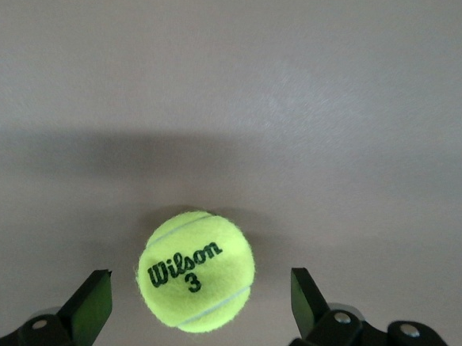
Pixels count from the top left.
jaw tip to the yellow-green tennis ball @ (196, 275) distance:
0.006 m
